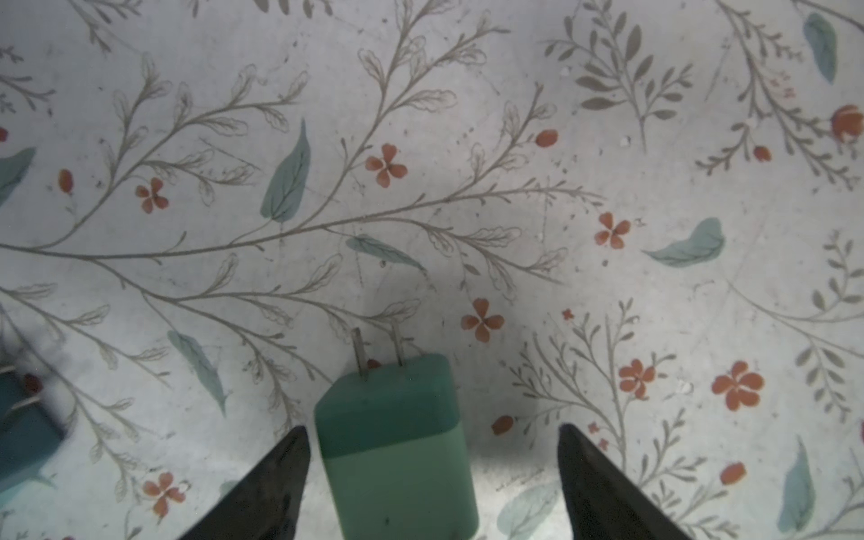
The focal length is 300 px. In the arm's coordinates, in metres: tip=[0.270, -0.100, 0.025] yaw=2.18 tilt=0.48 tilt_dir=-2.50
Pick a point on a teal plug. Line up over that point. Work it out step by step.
Teal plug: pixel (388, 422)
Where the gripper would land: (430, 445)
Error right in the picture ~ -0.012 m
Error up in the picture ~ 0.011 m
Picture right, in the arm's axes = (cos(yaw), sin(yaw)) = (cos(2.18), sin(2.18)) = (-0.572, 0.820)
Picture up, in the arm's axes = (-sin(yaw), cos(yaw)) = (-0.820, -0.572)
Move = error right * picture right + error up * picture up = -0.012 * (-0.572, 0.820) + 0.011 * (-0.820, -0.572) = (-0.002, -0.016) m
Target = tip + move = (0.270, -0.100) + (-0.002, -0.016) = (0.268, -0.116) m
Distance to move = sqrt((-0.002)**2 + (-0.016)**2) = 0.016 m
Already lined up (within 0.02 m)? 0.016 < 0.02, so yes
